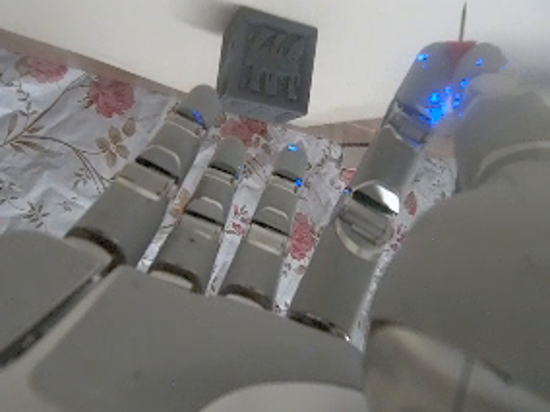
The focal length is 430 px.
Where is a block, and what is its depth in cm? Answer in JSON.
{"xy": [266, 43], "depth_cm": 27.2}
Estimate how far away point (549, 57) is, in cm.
27.5
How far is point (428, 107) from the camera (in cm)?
12.4
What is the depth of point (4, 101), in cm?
53.2
